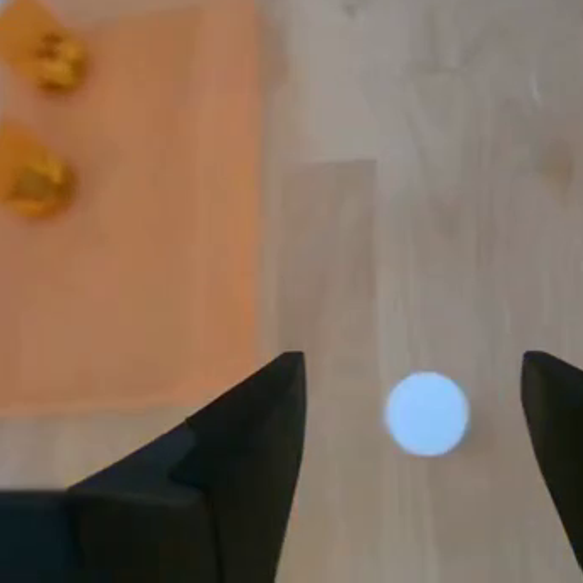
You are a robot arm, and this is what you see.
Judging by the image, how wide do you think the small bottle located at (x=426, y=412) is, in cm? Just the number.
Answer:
2.7
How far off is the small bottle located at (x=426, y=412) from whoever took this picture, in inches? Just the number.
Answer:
6.8
